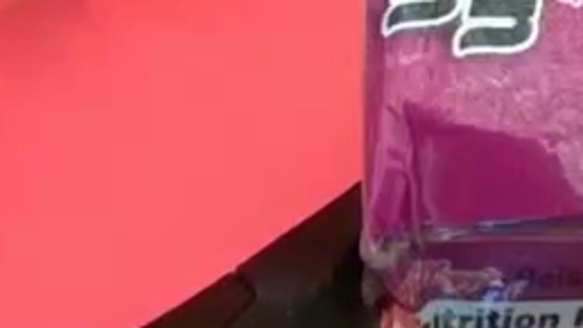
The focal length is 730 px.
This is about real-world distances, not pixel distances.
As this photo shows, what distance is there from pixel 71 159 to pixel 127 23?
0.144 ft

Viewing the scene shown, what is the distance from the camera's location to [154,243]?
0.228m

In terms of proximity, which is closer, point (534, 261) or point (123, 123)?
point (534, 261)

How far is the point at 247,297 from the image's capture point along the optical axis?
0.072 meters

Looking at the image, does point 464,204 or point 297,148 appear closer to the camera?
point 464,204

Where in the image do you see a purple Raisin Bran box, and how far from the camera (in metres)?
(518, 12), 0.077 metres

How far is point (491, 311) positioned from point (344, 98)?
146 millimetres

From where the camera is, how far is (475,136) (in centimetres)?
7.4

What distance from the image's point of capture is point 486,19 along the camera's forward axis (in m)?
0.077

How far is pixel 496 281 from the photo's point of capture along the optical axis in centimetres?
7.8

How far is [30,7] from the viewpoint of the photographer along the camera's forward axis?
242mm

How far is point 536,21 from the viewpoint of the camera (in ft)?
0.249

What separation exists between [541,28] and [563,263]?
2.5cm

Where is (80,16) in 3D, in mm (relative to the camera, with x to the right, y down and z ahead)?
(-64, -46, 240)

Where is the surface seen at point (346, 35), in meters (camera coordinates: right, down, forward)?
(0.018, -0.040, 0.226)

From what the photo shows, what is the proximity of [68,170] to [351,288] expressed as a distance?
0.549ft

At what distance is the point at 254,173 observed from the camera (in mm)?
226
